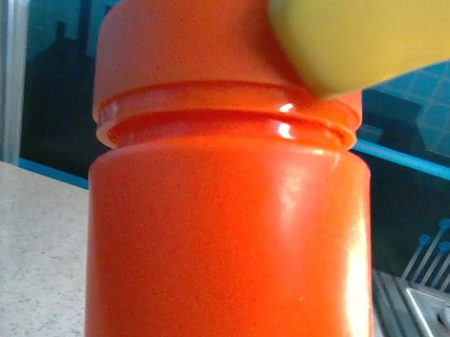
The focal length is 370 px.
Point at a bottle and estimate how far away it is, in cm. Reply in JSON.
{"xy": [225, 276], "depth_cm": 5.1}
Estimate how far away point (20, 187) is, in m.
0.602
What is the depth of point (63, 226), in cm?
53.5
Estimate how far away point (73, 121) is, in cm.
67.8
